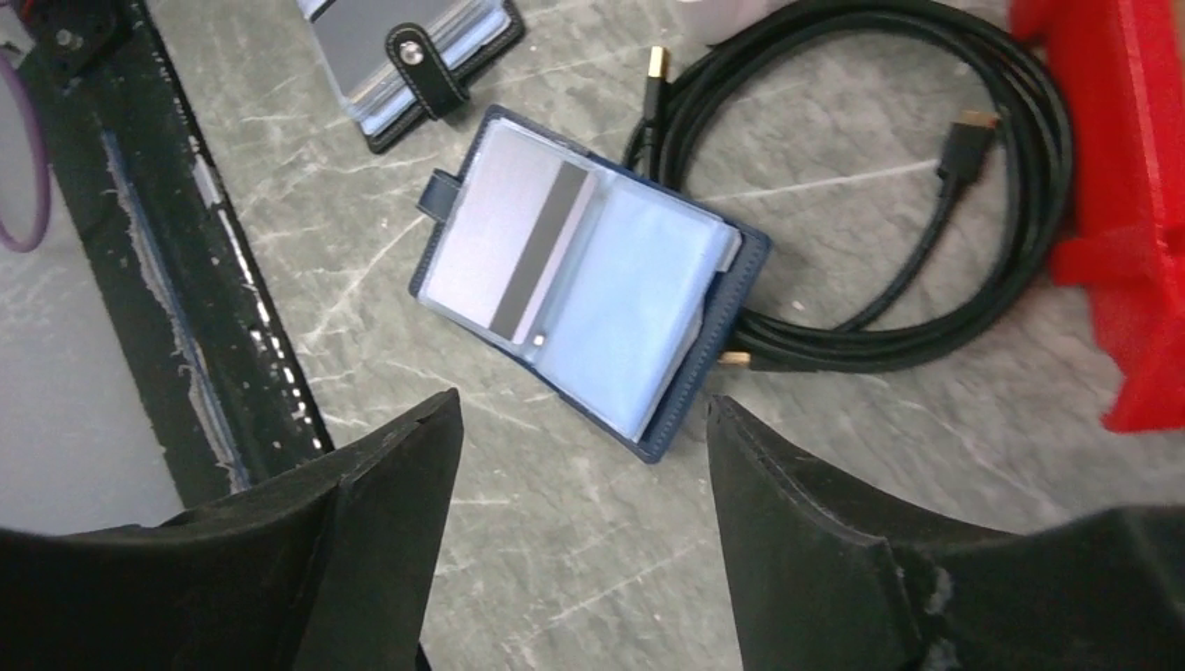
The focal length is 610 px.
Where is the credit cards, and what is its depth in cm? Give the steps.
Position in the image: (514, 245)
Edge pixels: (471, 324), (547, 145)
Size in the image = √((547 − 471)² + (324 − 145)²) = 194 px
Real size ≈ 9.0 cm
Distance from the camera = focal length × real size / size in the image = 610 × 9.0 / 194 = 28.3 cm
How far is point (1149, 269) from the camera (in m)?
0.155
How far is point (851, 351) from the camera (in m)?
0.230
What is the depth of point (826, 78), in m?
0.246
